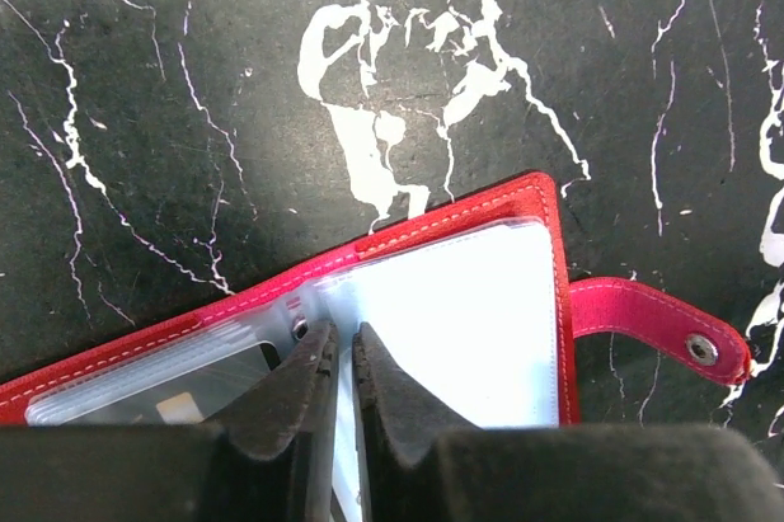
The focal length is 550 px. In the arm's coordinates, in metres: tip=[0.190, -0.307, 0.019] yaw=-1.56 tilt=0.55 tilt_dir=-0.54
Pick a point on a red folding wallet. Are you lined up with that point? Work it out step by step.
Red folding wallet: pixel (601, 305)
Going straight down, the gripper lands at: (337, 325)
Error right in the picture: about 0.082 m
Error up in the picture: about -0.002 m
Picture right, in the arm's axes = (cos(yaw), sin(yaw)) = (cos(-1.56), sin(-1.56)) = (0.011, -1.000)
Picture up, in the arm's axes = (-sin(yaw), cos(yaw)) = (1.000, 0.011)
Move = error right * picture right + error up * picture up = 0.082 * (0.011, -1.000) + (-0.002) * (1.000, 0.011) = (-0.001, -0.082) m
Goal = tip + move = (0.190, -0.307) + (-0.001, -0.082) = (0.189, -0.389) m
Distance to move = sqrt((-0.001)^2 + (-0.082)^2) = 0.082 m
Lined up (within 0.02 m)? 0.082 >= 0.02, so no
